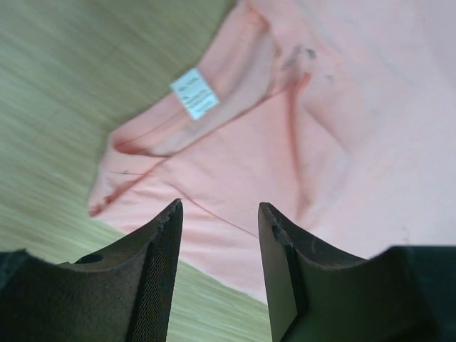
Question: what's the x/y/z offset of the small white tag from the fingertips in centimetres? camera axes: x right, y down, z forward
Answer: (-2.6, -8.5, 7.5)

